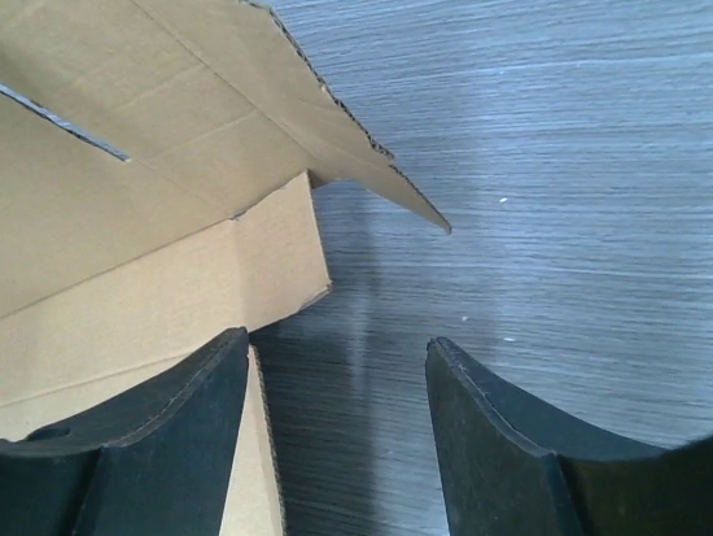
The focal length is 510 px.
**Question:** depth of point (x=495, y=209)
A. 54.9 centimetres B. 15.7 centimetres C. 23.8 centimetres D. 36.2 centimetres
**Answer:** C.

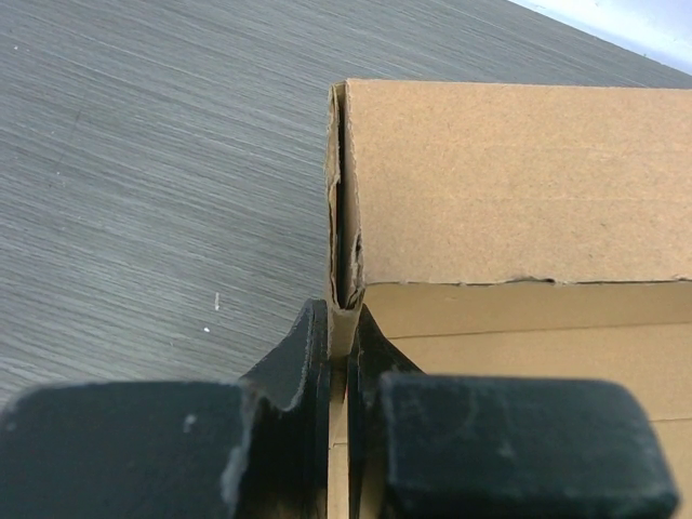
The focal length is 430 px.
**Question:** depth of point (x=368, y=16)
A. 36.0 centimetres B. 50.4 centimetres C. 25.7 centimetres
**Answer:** A.

